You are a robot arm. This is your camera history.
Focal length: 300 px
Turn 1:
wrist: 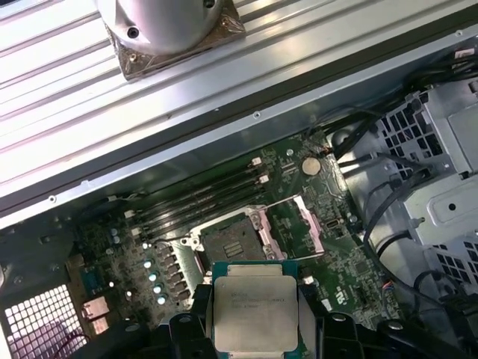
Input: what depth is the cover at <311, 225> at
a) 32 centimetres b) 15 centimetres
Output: a
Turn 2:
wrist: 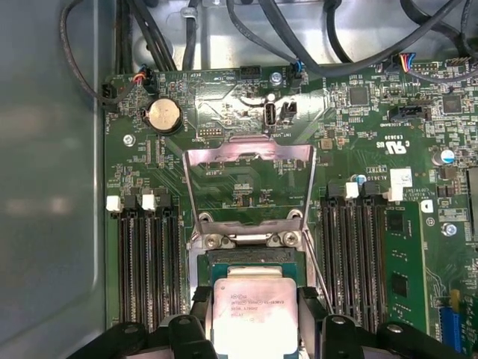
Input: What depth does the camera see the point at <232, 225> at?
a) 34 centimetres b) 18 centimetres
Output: b
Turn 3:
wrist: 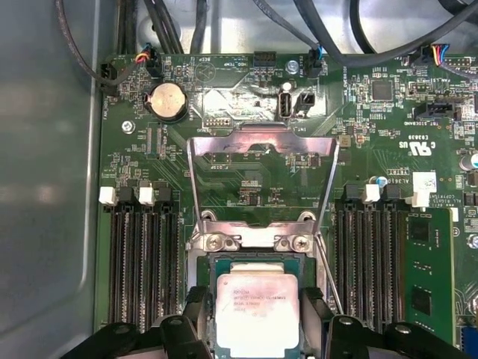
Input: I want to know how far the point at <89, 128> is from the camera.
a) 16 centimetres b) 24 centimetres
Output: a
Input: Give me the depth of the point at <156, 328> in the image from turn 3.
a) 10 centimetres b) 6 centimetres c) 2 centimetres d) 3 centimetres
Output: a
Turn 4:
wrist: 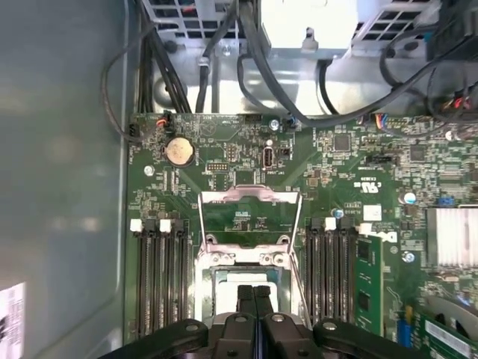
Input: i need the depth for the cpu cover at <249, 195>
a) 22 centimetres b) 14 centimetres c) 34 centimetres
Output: a
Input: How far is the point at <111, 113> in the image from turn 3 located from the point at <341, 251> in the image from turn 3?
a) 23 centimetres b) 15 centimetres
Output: b
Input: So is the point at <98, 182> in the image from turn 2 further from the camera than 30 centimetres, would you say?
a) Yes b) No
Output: b
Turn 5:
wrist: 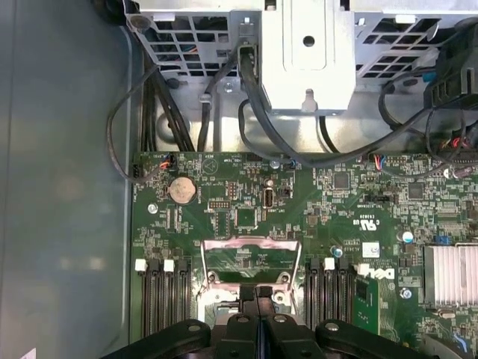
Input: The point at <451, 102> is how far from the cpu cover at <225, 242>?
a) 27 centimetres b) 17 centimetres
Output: b
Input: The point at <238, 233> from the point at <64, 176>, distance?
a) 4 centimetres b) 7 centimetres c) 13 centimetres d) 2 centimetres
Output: c
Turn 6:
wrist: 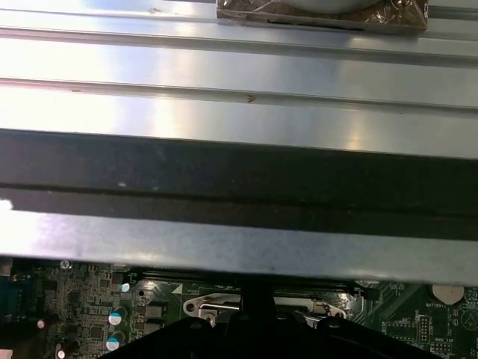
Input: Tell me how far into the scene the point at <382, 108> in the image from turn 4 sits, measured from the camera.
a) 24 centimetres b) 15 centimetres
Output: a
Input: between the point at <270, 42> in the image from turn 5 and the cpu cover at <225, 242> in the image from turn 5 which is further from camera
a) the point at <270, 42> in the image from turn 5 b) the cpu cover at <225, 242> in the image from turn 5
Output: b
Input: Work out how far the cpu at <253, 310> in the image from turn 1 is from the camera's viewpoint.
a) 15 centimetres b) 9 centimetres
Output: a
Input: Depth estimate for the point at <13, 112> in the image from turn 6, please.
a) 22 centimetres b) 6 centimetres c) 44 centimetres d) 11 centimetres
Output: a
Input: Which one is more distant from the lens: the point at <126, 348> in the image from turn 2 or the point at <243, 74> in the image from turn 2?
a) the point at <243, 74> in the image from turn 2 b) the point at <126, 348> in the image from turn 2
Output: a
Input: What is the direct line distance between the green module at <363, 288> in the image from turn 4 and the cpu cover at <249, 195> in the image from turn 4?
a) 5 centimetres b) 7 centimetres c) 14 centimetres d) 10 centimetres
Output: d
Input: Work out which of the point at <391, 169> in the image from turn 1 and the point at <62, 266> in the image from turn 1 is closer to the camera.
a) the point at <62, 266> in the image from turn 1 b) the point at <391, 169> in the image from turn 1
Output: a
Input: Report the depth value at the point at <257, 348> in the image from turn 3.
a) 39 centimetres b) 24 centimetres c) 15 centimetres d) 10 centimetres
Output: c
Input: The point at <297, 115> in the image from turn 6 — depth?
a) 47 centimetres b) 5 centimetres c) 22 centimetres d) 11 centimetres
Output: c
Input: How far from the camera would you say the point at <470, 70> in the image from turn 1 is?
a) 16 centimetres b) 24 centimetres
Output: b
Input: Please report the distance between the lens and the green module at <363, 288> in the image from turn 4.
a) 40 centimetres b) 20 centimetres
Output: b
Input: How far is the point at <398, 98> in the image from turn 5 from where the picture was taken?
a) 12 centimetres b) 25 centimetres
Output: b
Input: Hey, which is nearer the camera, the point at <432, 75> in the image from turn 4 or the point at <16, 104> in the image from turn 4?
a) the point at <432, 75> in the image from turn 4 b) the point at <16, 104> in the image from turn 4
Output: b
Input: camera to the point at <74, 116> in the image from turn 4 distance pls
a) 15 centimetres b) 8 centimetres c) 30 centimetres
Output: a
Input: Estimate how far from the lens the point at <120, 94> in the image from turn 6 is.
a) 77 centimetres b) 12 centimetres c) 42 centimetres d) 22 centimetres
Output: d
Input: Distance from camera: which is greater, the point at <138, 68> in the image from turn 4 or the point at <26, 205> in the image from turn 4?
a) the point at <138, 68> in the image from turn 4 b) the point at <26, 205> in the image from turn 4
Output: a
